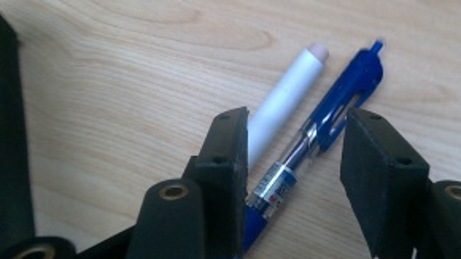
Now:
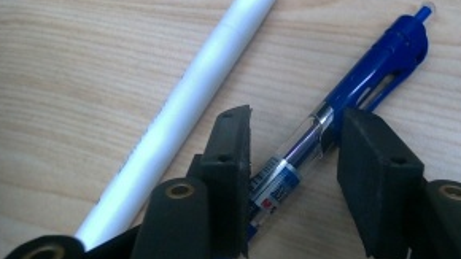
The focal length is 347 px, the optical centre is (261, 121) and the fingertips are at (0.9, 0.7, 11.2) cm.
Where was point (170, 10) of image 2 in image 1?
[231, 66]
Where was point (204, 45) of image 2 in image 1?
[263, 103]
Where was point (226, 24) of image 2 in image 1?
[283, 88]
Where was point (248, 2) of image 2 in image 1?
[302, 70]
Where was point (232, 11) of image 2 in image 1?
[288, 77]
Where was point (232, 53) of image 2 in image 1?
[286, 112]
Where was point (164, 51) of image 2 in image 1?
[224, 102]
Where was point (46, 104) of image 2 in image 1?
[121, 136]
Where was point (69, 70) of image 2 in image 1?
[142, 109]
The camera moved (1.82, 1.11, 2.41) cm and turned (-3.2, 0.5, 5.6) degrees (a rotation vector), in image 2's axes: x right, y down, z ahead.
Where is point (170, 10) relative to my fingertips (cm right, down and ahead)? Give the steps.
Match in image 1: (231, 66)
Lens distortion: small
Without the rotation = (231, 66) rotated by (3.2, -0.5, -5.6) degrees = (221, 49)
Parallax in x = 221 − 170 = 51 px
Pixels from centre = 221 − 261 = -40 px
Depth = (focal length × move right − pixels from centre × move ahead) ÷ parallax = (347 × 1.82 − (-40) × 2.41) ÷ 51 = (631.54 − (-96.4)) ÷ 51 = 727.94 ÷ 51 = 14.3 cm
Right of the camera = (x − centre x) × depth ÷ focal length = (170 − 261) × 14.3 ÷ 347 = -3.8 cm
Down from the camera = (y − centre y) × depth ÷ focal length = (10 − 121) × 14.3 ÷ 347 = -4.6 cm
Offset = (right, down, depth) − fingertips = (-3.8, -4.6, 14.3) − (0.9, 0.7, 11.2) = (-4.7, -5.3, 3.1) cm
Is that point where the fingertips would close? no
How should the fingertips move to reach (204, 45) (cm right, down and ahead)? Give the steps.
Match in image 1: (263, 103)
Lens distortion: small
Without the rotation = (263, 103) rotated by (3.2, -0.5, -5.6) degrees = (257, 84)
Parallax in x = 257 − 204 = 53 px
Pixels from centre = 257 − 261 = -4 px
Depth = (focal length × move right − pixels from centre × move ahead) ÷ parallax = (347 × 1.82 − (-4) × 2.41) ÷ 53 = (631.54 − (-9.64)) ÷ 53 = 641.18 ÷ 53 = 12.1 cm
Right of the camera = (x − centre x) × depth ÷ focal length = (204 − 261) × 12.1 ÷ 347 = -2.0 cm
Down from the camera = (y − centre y) × depth ÷ focal length = (45 − 121) × 12.1 ÷ 347 = -2.7 cm
Offset = (right, down, depth) − fingertips = (-2.0, -2.7, 12.1) − (0.9, 0.7, 11.2) = (-2.9, -3.4, 0.9) cm
Is that point where the fingertips would close? no
